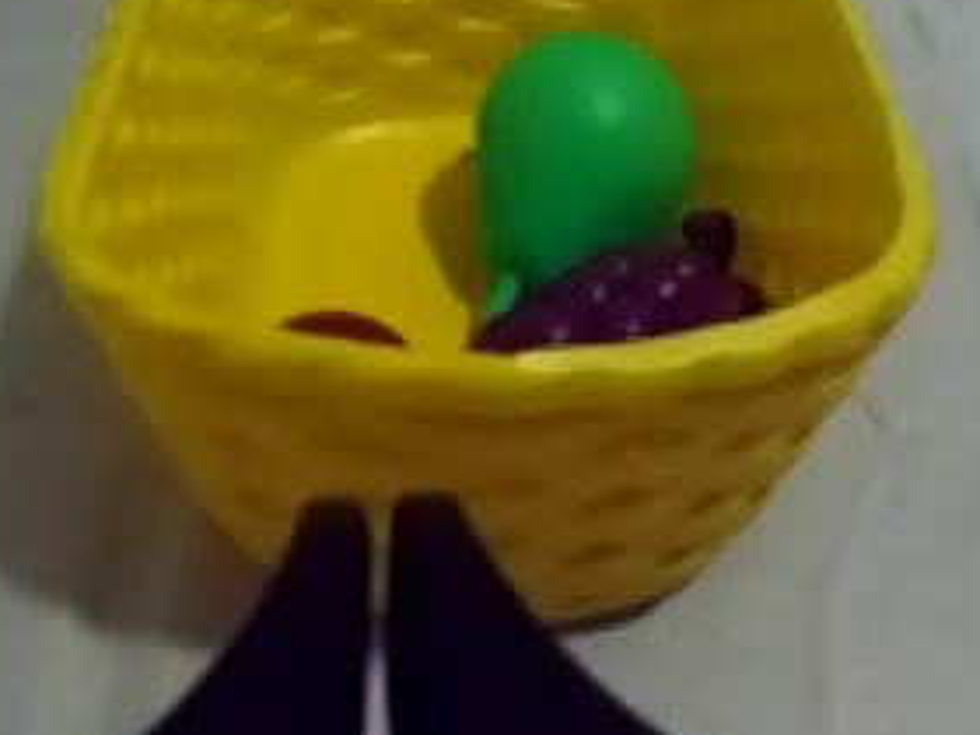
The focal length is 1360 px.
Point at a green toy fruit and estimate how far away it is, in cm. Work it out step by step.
Location: (586, 145)
Opposite edges: (477, 178), (690, 160)
Span in the image = sqrt((690 - 477)**2 + (178 - 160)**2) = 214 px
Physical span ~ 5.8 cm
Distance = focal length * physical span / span in the image = 1360 * 5.8 / 214 = 36.9 cm
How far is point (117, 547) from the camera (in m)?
0.329
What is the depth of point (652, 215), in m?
0.359
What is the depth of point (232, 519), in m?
0.292
